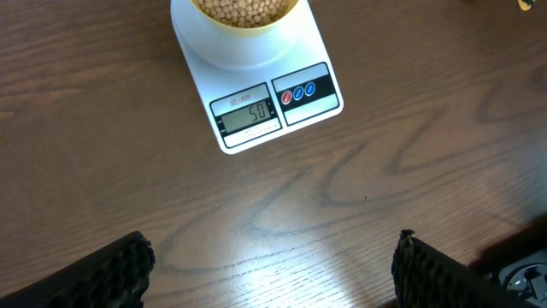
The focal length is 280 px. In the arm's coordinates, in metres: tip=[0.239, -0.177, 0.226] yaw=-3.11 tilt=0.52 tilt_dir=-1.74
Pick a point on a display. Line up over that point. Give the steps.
Display: at (251, 115)
Going straight down, the gripper lands at: (251, 193)
Offset right in the image ≈ -0.001 m
Offset up in the image ≈ 0.089 m
Image right, in the arm's axes = (cos(yaw), sin(yaw)) = (cos(-3.11), sin(-3.11)) = (-1.000, -0.032)
Image up, in the arm's axes = (-sin(yaw), cos(yaw)) = (0.032, -1.000)
Move = offset right * image right + offset up * image up = -0.001 * (-1.000, -0.032) + 0.089 * (0.032, -1.000) = (0.004, -0.089) m
Target = tip + move = (0.239, -0.177) + (0.004, -0.089) = (0.243, -0.266) m
Distance to move = sqrt(0.004^2 + (-0.089)^2) = 0.089 m
Already lined up (within 0.02 m)? 0.089 >= 0.02, so no
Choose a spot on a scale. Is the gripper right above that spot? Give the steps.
Scale: at (262, 75)
Going straight down, the gripper lands at: (251, 193)
Offset right in the image ≈ 0.010 m
Offset up in the image ≈ 0.133 m
Image right, in the arm's axes = (cos(yaw), sin(yaw)) = (cos(-3.11), sin(-3.11)) = (-1.000, -0.032)
Image up, in the arm's axes = (-sin(yaw), cos(yaw)) = (0.032, -1.000)
Move = offset right * image right + offset up * image up = 0.010 * (-1.000, -0.032) + 0.133 * (0.032, -1.000) = (-0.006, -0.133) m
Target = tip + move = (0.239, -0.177) + (-0.006, -0.133) = (0.233, -0.310) m
Distance to move = sqrt((-0.006)^2 + (-0.133)^2) = 0.133 m
Lined up (within 0.02 m)? 0.133 >= 0.02, so no
